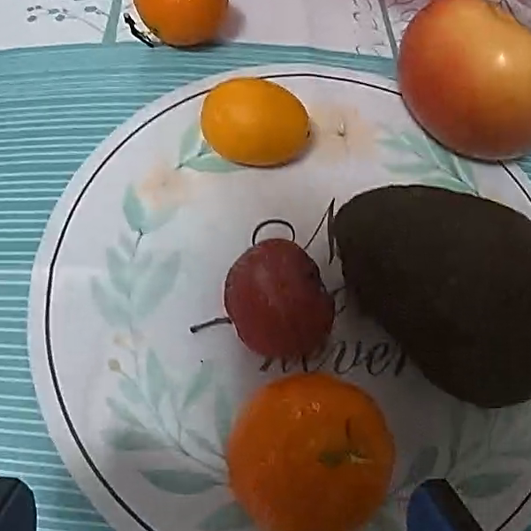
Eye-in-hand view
Which of the orange @ <308, 443> or the red fruit @ <279, 307> leaves more empty space between itself and the bottom of the image? the red fruit
Sliding a ruler held flat across the picture from its top edge downward, which of the orange @ <308, 443> or the red fruit @ <279, 307> does the ruler reach first? the red fruit
